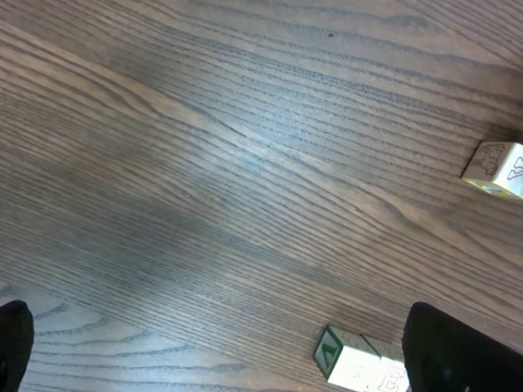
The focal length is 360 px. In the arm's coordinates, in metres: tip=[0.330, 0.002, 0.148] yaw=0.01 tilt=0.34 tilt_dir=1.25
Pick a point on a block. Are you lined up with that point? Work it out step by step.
Block: at (506, 168)
Going straight down, the gripper lands at: (185, 214)
Error right in the image ≈ 0.213 m
Error up in the image ≈ 0.037 m
Image right, in the arm's axes = (cos(yaw), sin(yaw)) = (cos(0.01), sin(0.01)) = (1.000, 0.010)
Image up, in the arm's axes = (-sin(yaw), cos(yaw)) = (-0.010, 1.000)
Move = error right × image right + error up × image up = 0.213 × (1.000, 0.010) + 0.037 × (-0.010, 1.000) = (0.213, 0.039) m
New position = tip + move = (0.330, 0.002) + (0.213, 0.039) = (0.543, 0.041) m
Distance to move = √(0.213² + 0.039²) = 0.217 m
Lined up (within 0.02 m)? 0.217 ≥ 0.02, so no
